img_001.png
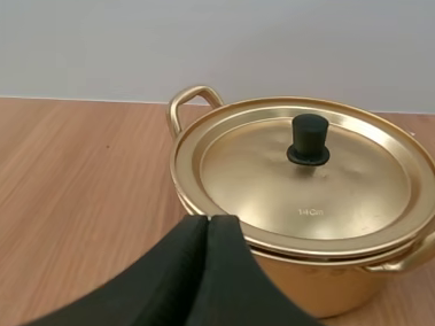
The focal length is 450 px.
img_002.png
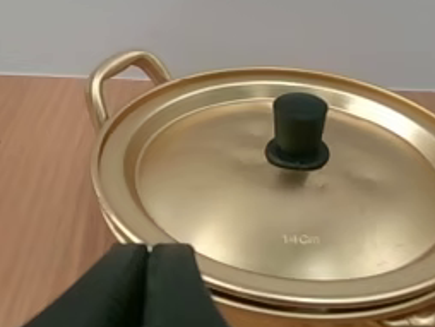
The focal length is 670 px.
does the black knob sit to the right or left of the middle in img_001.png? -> right
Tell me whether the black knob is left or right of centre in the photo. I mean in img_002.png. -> right
